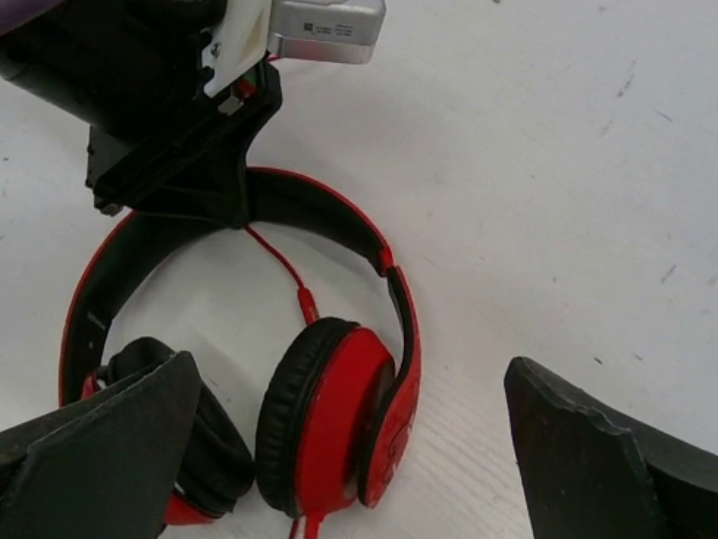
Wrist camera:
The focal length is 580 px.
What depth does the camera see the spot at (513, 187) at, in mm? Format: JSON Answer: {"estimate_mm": 351}
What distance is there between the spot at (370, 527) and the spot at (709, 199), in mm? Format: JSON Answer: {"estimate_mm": 273}
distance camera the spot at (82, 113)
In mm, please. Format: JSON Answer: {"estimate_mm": 232}
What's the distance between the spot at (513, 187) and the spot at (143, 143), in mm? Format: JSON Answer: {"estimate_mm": 212}
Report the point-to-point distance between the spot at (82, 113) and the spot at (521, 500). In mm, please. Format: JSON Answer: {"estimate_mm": 262}
